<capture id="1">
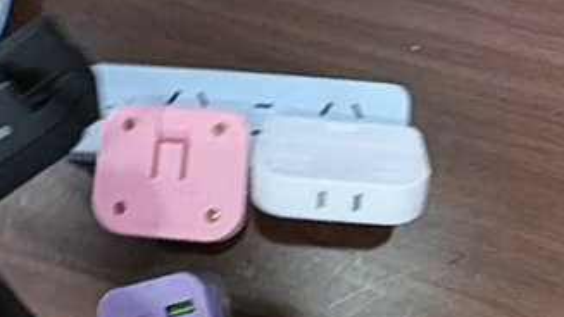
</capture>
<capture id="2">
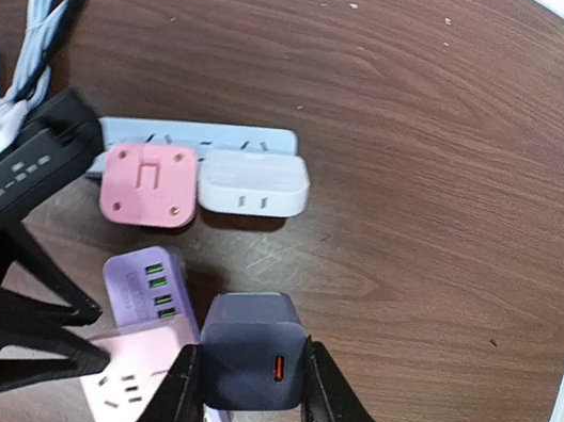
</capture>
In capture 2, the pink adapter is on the left.
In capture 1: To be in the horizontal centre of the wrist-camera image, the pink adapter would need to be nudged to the right.
